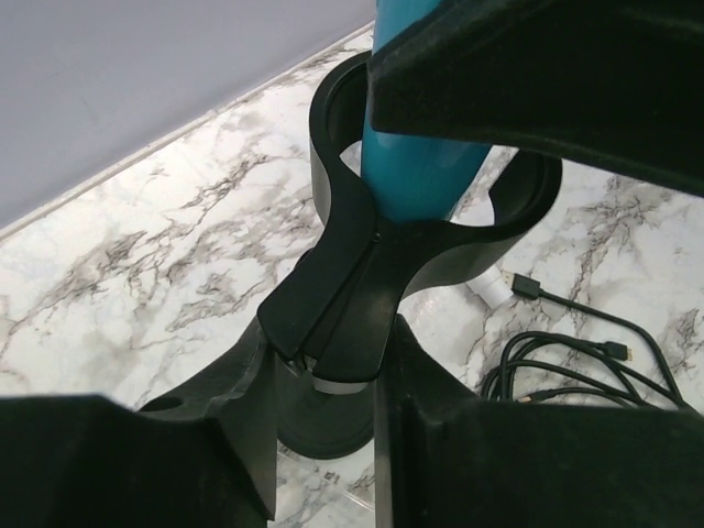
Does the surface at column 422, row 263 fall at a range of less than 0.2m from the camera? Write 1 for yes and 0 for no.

1

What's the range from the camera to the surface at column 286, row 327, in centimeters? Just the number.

11.1

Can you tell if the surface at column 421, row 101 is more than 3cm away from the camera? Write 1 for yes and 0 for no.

1

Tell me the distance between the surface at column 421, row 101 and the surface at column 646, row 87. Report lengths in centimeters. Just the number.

3.2

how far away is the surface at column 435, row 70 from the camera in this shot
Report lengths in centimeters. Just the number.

6.5

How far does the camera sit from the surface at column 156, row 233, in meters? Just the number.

0.406

